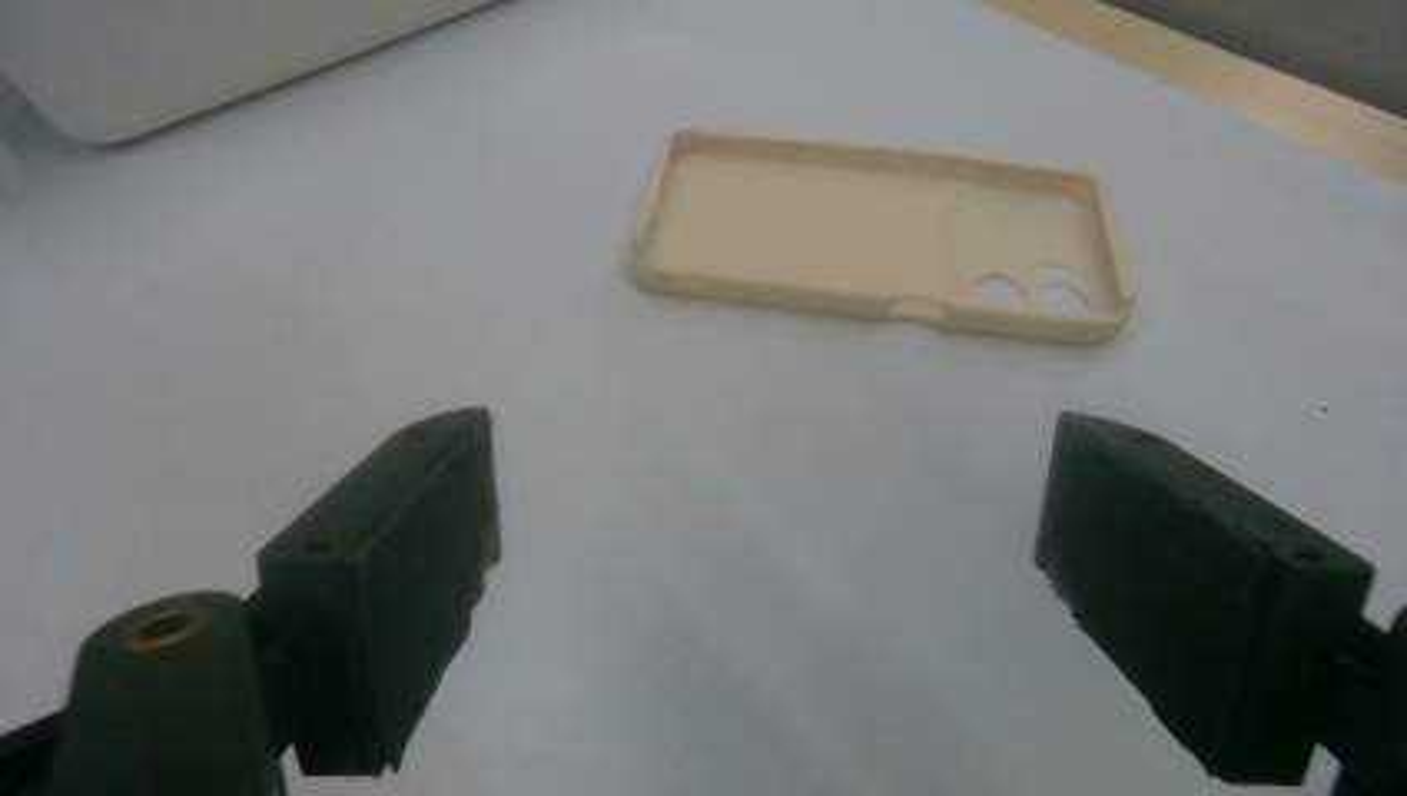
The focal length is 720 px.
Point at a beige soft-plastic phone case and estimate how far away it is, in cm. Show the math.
Position in the image: (950, 240)
Opposite edges: (648, 204), (1122, 262)
Size in the image = √((1122 − 648)² + (262 − 204)²) = 478 px
True size ≈ 16.8 cm
Depth = focal length × true size ÷ size in the image = 720 × 16.8 ÷ 478 = 25.3 cm
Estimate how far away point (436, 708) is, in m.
0.169
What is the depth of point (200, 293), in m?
0.245
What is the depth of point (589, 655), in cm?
17.6
